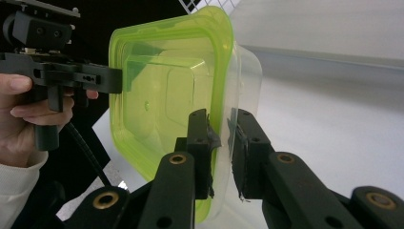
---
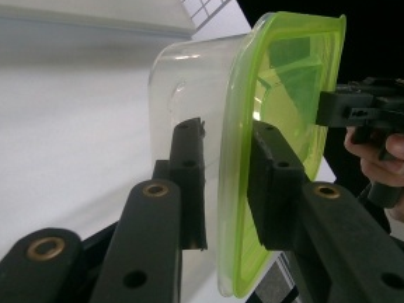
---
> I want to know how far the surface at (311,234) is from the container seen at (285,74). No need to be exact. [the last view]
14 centimeters.
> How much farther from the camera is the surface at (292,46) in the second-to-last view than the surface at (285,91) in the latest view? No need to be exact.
8 centimeters.
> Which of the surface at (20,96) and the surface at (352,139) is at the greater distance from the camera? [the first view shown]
The surface at (20,96).
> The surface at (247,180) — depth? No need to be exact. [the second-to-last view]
8 centimeters.
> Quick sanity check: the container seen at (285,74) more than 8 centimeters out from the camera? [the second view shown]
Yes.
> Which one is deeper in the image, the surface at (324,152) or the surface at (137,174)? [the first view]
The surface at (137,174).
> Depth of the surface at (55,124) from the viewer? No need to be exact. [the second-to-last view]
27 centimeters.
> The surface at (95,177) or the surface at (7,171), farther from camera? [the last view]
The surface at (95,177).
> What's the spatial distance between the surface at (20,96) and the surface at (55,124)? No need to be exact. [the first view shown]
5 centimeters.
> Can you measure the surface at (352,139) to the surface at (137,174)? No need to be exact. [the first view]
29 centimeters.
